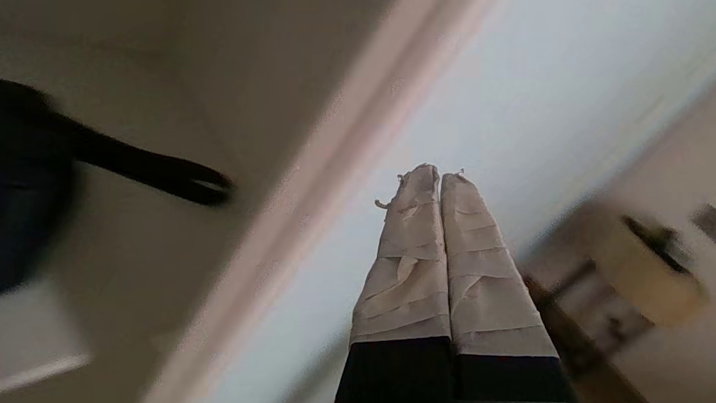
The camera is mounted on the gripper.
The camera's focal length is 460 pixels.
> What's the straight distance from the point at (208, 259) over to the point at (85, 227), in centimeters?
The direct distance between the point at (208, 259) and the point at (85, 227) works out to 13.5 centimeters.
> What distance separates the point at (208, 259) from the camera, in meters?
The distance between the lens and the point at (208, 259) is 0.585 meters.
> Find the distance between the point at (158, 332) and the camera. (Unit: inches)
From the lens, the point at (158, 332) is about 18.6 inches away.
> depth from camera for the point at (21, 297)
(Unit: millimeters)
From where the picture was taken, the point at (21, 297) is about 431 millimeters away.
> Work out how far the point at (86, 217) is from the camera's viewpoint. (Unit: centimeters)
The distance between the lens and the point at (86, 217) is 53.4 centimeters.
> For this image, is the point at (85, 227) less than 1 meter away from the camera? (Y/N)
Y
